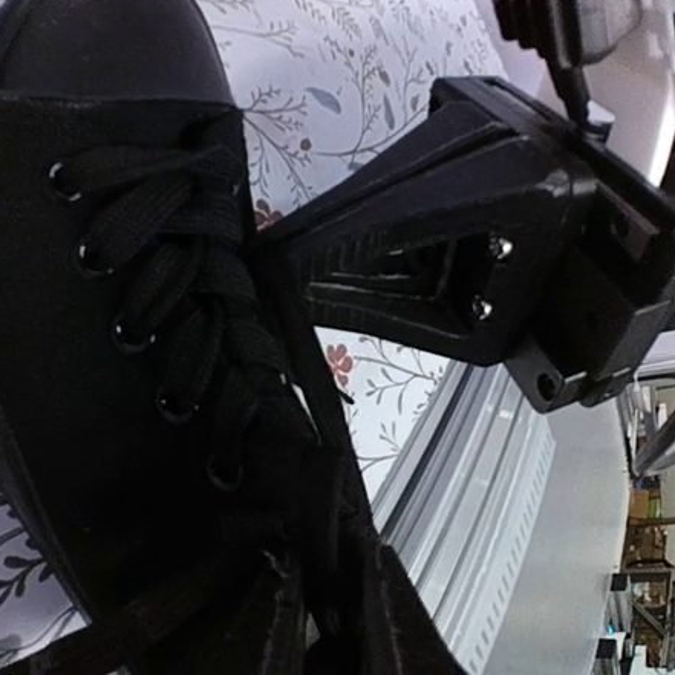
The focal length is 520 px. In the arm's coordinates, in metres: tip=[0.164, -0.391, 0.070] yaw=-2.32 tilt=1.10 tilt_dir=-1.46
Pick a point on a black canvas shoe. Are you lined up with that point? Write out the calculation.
Black canvas shoe: pixel (120, 372)
Spot straight below the gripper: (153, 527)
Error right in the picture ≈ -0.033 m
Error up in the picture ≈ 0.037 m
Picture right, in the arm's axes = (cos(yaw), sin(yaw)) = (cos(-2.32), sin(-2.32)) = (-0.681, -0.732)
Picture up, in the arm's axes = (-sin(yaw), cos(yaw)) = (0.732, -0.681)
Move = error right × picture right + error up × picture up = -0.033 × (-0.681, -0.732) + 0.037 × (0.732, -0.681) = (0.050, -0.001) m
Goal = tip + move = (0.164, -0.391) + (0.050, -0.001) = (0.214, -0.392) m
Length of the move = √(0.050² + (-0.001)²) = 0.050 m
Lined up (within 0.02 m)? 0.050 ≥ 0.02, so no
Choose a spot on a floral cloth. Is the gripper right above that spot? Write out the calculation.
Floral cloth: pixel (339, 31)
Spot straight below the gripper: (153, 527)
Error right in the picture ≈ 0.082 m
Error up in the picture ≈ 0.239 m
Picture right, in the arm's axes = (cos(yaw), sin(yaw)) = (cos(-2.32), sin(-2.32)) = (-0.681, -0.732)
Picture up, in the arm's axes = (-sin(yaw), cos(yaw)) = (0.732, -0.681)
Move = error right × picture right + error up × picture up = 0.082 × (-0.681, -0.732) + 0.239 × (0.732, -0.681) = (0.119, -0.223) m
Goal = tip + move = (0.164, -0.391) + (0.119, -0.223) = (0.283, -0.614) m
Length of the move = √(0.119² + (-0.223)²) = 0.253 m
Lined up (within 0.02 m)? 0.253 ≥ 0.02, so no
